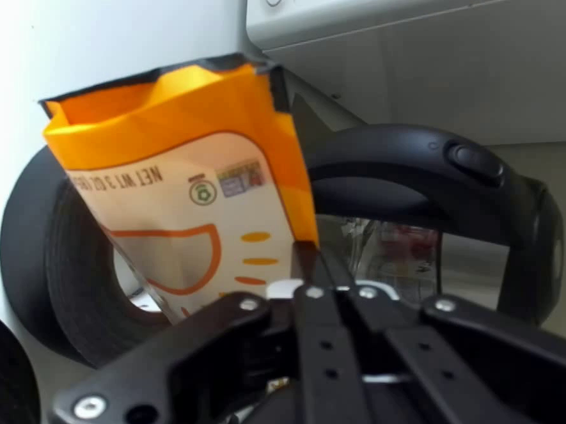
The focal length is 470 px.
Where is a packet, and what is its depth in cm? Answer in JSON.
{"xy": [171, 139], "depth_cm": 14.7}
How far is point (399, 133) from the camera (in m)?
0.28
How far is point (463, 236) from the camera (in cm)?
29.9
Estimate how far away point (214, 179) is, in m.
0.15
